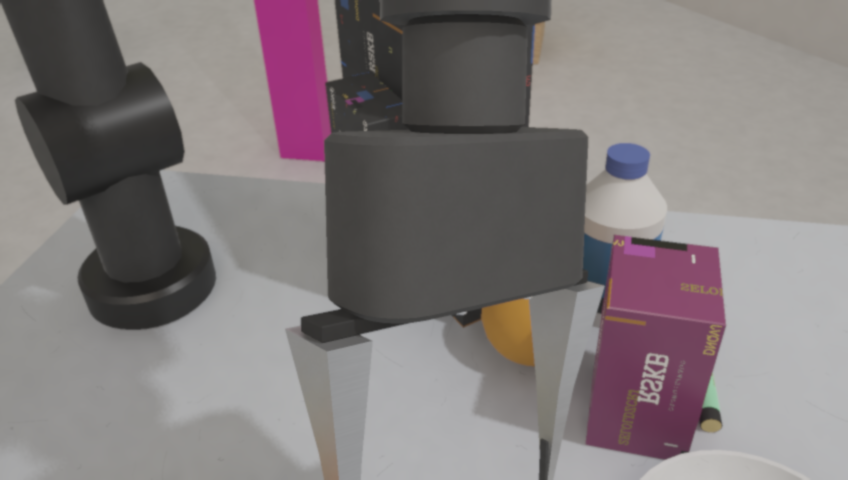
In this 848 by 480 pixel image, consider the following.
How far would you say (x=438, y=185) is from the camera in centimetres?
24.0

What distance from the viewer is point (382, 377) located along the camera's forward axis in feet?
1.77

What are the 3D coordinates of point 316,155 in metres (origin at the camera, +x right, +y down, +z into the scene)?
(-0.376, -0.296, 2.543)

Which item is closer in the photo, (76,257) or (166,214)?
(166,214)

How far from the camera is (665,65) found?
3136 mm

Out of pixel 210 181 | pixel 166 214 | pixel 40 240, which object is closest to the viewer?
pixel 166 214

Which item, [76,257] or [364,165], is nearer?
[364,165]

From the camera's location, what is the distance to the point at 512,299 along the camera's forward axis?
0.27 metres

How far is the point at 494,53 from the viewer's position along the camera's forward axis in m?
0.25

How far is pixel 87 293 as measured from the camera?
1.902 ft

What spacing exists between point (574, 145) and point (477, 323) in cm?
32.4

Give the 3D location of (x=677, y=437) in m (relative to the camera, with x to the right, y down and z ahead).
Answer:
(0.160, 0.125, 0.459)

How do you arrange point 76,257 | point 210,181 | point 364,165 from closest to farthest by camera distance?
point 364,165
point 76,257
point 210,181

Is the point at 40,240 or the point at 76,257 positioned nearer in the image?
the point at 76,257

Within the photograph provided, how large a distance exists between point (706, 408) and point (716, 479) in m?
0.07

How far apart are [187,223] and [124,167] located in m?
0.19

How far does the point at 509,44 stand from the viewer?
25.3cm

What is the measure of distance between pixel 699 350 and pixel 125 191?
0.41 metres

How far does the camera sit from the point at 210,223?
2.333ft

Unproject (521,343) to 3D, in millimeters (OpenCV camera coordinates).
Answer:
(68, 72, 507)

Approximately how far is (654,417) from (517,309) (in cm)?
11.3

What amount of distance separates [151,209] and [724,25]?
3.51 meters

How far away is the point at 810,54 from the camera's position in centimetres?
318.3
